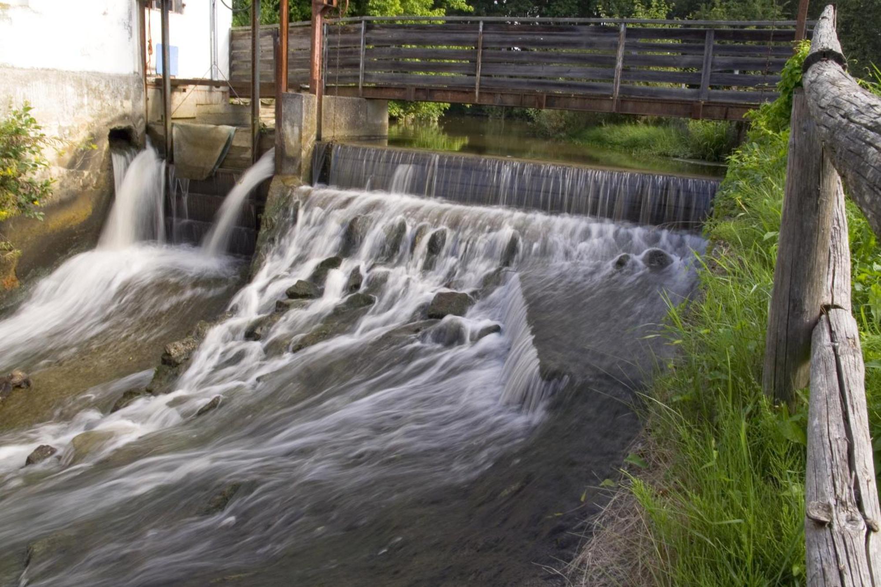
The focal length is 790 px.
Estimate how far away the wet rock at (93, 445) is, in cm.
654.3
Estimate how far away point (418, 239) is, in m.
9.469
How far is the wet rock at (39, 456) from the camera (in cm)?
647.3
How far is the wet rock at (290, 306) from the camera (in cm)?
888.3
